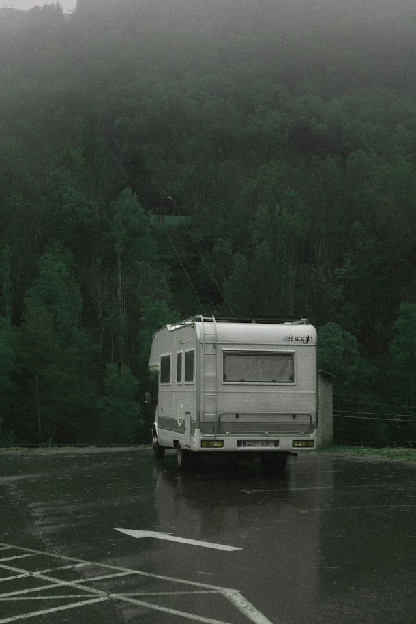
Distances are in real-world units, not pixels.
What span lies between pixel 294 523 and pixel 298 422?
17.2 ft

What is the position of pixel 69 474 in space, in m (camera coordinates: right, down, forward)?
(-2.71, 3.20, 16.71)

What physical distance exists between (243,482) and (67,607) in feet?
28.8

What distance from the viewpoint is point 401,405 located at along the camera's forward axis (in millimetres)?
72047

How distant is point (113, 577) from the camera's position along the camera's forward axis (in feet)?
23.6

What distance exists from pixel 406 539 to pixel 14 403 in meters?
70.2

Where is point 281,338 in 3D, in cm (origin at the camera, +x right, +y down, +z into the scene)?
(137, 49, 1561)

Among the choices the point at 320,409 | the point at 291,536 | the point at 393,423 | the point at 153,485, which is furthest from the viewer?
the point at 393,423

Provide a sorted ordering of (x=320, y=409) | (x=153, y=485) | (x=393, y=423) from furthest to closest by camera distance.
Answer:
(x=393, y=423), (x=320, y=409), (x=153, y=485)

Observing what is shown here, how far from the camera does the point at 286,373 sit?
50.7 feet

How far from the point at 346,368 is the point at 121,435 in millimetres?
20492

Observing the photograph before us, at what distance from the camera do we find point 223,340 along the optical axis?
1540 centimetres

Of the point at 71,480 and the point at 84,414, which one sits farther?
the point at 84,414

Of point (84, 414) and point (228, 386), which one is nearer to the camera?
point (228, 386)

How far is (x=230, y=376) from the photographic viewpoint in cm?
1526

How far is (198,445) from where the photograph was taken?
15.1m

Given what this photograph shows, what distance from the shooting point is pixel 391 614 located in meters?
5.84

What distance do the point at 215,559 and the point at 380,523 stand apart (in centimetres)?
281

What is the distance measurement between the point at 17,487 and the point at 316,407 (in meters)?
5.43

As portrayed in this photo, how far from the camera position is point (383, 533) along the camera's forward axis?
9186 millimetres

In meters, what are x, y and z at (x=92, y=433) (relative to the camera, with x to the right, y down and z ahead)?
(-10.23, 10.77, 75.53)

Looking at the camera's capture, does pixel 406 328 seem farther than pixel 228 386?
Yes

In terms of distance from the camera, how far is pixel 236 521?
10393 mm
